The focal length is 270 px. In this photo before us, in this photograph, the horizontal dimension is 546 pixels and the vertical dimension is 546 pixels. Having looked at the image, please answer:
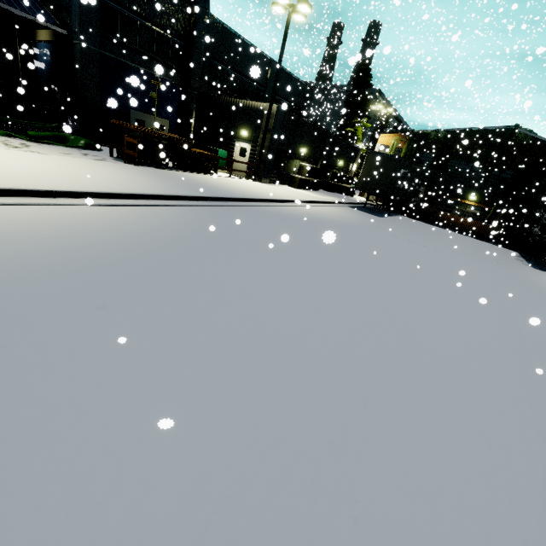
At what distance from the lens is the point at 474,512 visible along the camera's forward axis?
2.35 meters

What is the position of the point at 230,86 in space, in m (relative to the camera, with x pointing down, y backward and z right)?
(-16.30, -23.88, -3.69)

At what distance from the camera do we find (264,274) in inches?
228

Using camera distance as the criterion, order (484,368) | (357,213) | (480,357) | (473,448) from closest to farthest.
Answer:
(473,448)
(484,368)
(480,357)
(357,213)

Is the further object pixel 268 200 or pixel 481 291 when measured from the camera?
pixel 268 200

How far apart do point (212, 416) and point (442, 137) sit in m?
36.8

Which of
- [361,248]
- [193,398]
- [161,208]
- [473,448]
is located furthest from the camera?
[361,248]

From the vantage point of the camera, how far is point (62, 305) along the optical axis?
342cm

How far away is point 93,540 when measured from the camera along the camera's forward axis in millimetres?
1643

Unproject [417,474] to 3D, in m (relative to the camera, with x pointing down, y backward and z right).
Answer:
(1.87, -2.53, 1.34)

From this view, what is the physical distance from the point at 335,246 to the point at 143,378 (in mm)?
7717

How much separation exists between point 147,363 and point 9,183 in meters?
6.45

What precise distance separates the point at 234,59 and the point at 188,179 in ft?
54.6

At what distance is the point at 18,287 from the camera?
3.53m

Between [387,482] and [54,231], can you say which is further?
[54,231]

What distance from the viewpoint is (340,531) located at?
1.99 m

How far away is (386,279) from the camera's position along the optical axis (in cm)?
754

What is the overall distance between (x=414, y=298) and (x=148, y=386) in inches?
245

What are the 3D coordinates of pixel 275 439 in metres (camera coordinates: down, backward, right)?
(1.53, -2.50, 0.03)

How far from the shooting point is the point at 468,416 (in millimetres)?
3410

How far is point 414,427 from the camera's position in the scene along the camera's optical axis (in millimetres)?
3029

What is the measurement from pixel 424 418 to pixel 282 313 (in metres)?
2.33
